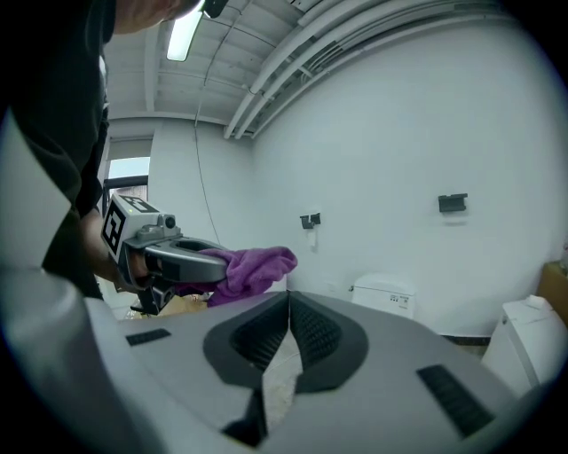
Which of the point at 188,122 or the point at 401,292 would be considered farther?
the point at 188,122

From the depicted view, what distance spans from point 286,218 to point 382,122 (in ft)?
4.44

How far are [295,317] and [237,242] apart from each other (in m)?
1.92

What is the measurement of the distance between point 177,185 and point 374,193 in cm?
216.4

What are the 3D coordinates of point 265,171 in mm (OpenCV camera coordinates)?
(-316, -813, 1855)

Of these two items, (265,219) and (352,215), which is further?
(265,219)

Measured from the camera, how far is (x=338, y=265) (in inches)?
46.21

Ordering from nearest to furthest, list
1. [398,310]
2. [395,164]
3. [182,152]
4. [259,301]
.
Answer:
[259,301] → [398,310] → [395,164] → [182,152]

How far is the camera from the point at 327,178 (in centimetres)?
115.1

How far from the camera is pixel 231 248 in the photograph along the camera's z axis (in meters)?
1.80

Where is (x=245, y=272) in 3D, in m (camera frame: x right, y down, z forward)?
(-0.041, 0.045, 0.123)

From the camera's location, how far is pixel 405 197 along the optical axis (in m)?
0.71

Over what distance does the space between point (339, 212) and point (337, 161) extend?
445 mm

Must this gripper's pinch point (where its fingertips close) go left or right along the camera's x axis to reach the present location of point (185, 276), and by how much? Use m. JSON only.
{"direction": "left", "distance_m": 0.100}

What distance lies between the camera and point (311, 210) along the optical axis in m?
1.34

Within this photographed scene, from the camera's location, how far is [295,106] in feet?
4.23

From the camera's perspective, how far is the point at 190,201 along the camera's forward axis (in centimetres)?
151.0

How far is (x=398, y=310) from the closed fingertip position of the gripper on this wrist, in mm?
866

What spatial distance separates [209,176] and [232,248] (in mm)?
1085

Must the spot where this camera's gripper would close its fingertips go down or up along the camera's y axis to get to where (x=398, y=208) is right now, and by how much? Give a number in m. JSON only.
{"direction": "up", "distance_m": 0.178}

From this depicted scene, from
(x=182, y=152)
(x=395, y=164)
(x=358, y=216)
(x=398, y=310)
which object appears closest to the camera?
(x=398, y=310)

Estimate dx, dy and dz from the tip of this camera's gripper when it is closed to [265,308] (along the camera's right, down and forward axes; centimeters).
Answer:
(-0.7, 0.0, -2.7)

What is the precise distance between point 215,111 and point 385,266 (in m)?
2.82

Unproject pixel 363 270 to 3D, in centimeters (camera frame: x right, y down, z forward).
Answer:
(63.1, 35.8, 99.4)

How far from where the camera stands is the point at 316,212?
4.113 ft

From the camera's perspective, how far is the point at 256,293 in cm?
12.9

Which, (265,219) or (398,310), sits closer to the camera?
(398,310)
